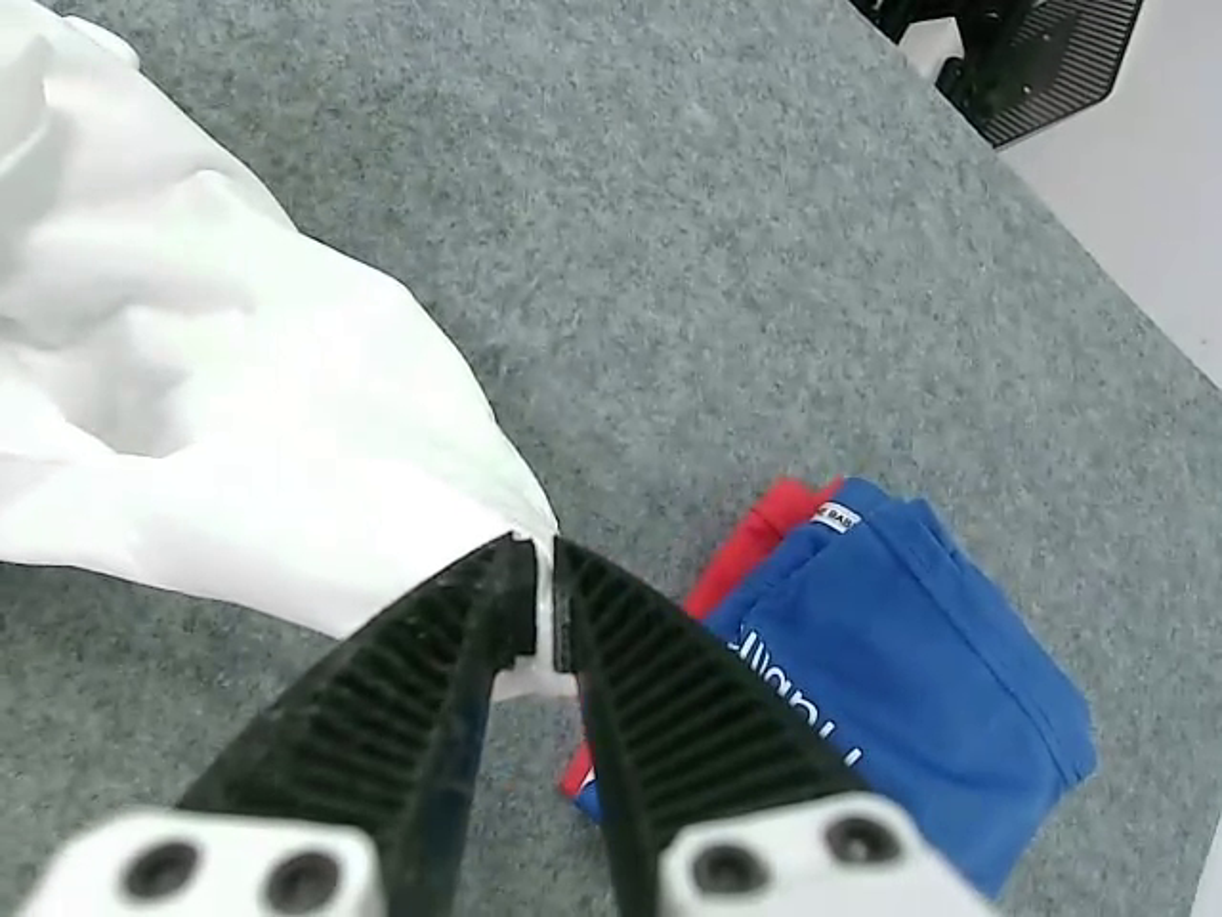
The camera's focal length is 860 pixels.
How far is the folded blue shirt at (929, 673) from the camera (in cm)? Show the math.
Actual size ≈ 17.9 cm
Endpoints: (753, 506), (1061, 798)
Size in the image = √((1061 − 753)² + (798 − 506)²) = 424 px
Distance from the camera = focal length × actual size ÷ size in the image = 860 × 17.9 ÷ 424 = 36.3 cm
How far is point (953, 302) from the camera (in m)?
0.455
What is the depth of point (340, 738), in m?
0.092
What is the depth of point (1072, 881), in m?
0.455
